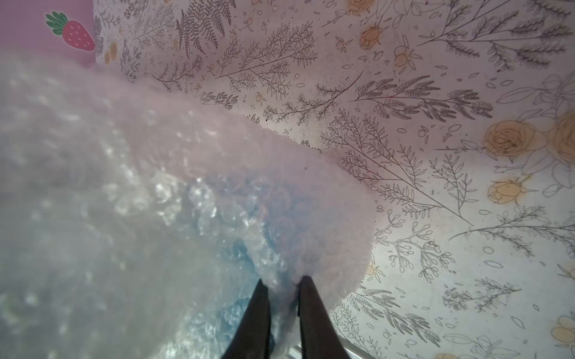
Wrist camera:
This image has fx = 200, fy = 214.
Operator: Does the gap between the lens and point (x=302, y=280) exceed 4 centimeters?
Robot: Yep
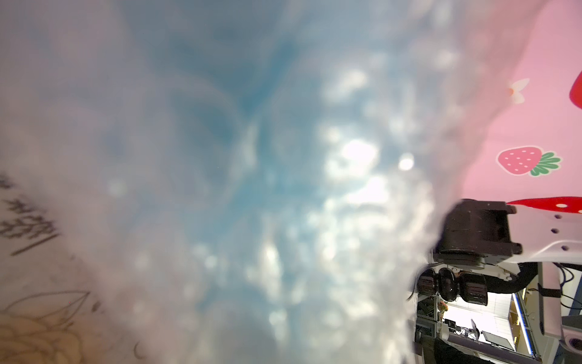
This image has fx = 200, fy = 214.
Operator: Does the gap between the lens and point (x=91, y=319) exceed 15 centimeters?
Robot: Nope
